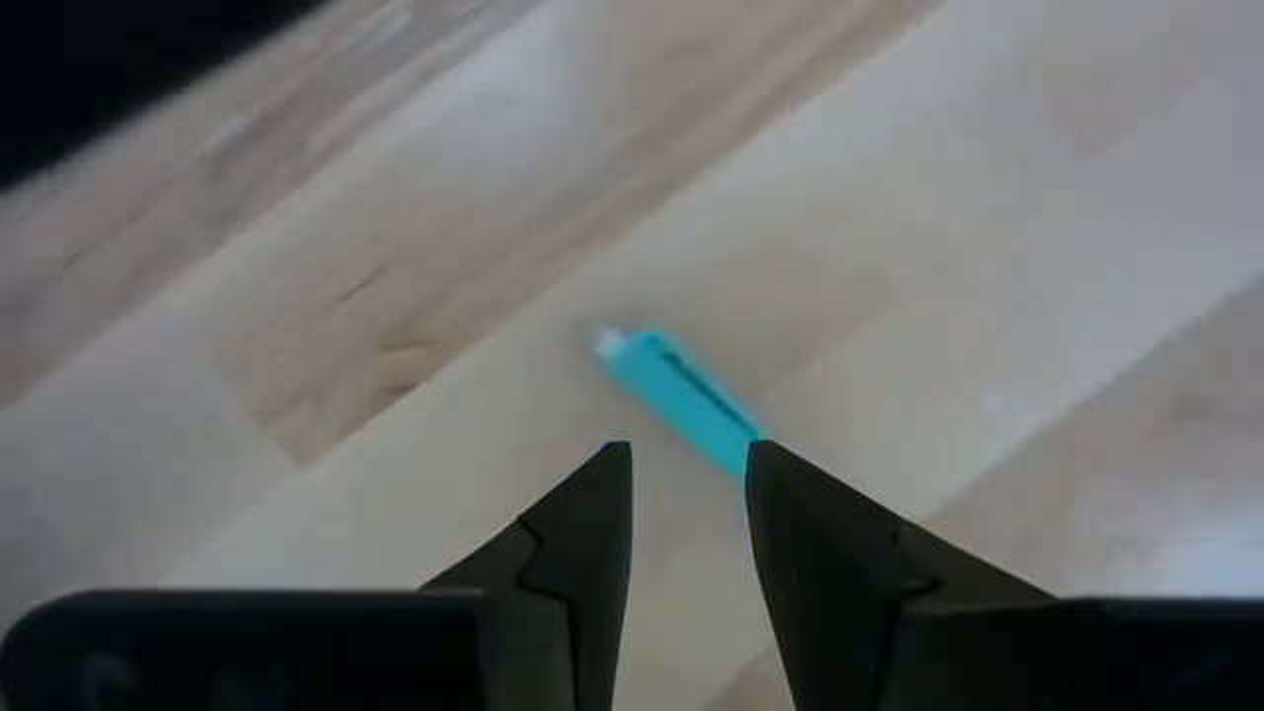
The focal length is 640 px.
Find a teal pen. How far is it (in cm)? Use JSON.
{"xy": [680, 395], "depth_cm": 12.6}
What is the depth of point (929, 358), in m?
0.14
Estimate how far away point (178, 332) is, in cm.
12.4
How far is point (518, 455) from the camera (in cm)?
13.3
